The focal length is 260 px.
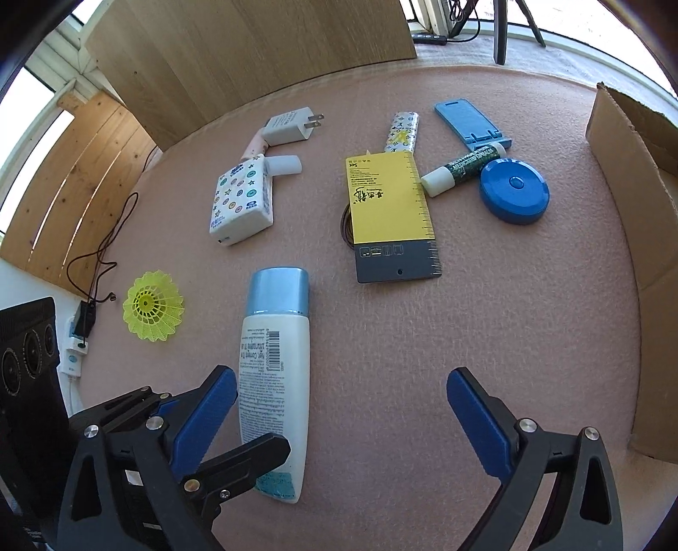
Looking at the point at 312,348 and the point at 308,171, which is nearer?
the point at 312,348

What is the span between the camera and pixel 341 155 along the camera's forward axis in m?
0.201

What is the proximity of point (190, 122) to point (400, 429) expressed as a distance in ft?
1.879

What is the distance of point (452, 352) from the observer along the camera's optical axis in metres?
0.127

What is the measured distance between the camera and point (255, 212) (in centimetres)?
18.2

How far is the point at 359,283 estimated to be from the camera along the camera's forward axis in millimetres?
159

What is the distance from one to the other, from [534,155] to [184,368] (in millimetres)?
337

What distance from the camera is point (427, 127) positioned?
0.180 metres

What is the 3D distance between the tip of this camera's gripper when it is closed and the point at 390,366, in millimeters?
27

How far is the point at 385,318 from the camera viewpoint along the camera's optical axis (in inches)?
5.76

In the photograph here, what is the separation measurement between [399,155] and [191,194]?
10.39 inches

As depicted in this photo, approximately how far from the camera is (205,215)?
248 mm

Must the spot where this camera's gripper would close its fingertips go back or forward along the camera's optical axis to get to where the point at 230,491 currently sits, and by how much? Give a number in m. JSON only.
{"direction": "back", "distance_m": 0.052}

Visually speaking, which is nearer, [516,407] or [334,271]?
[516,407]

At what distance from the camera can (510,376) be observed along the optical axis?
0.364 feet

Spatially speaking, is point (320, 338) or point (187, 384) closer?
point (320, 338)

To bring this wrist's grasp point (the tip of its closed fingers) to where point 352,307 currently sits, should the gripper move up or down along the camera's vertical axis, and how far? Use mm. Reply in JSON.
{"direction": "up", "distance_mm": 29}

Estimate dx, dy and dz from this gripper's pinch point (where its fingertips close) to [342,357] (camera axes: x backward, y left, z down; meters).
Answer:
(-0.019, 0.000, 0.000)

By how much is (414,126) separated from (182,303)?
260 mm

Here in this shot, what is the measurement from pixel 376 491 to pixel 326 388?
0.225ft

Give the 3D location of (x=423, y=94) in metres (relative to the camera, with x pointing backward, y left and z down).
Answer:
(-0.197, -0.084, -0.201)

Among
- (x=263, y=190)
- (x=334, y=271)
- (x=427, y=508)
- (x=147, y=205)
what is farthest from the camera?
(x=147, y=205)

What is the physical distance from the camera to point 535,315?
0.114 m

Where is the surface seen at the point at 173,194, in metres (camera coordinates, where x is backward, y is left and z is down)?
(-0.311, 0.248, -0.149)

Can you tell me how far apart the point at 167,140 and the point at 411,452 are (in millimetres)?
653

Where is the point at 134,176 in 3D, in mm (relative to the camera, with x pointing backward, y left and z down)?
(-435, 494, -285)

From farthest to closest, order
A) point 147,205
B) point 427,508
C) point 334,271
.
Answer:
point 147,205 → point 334,271 → point 427,508
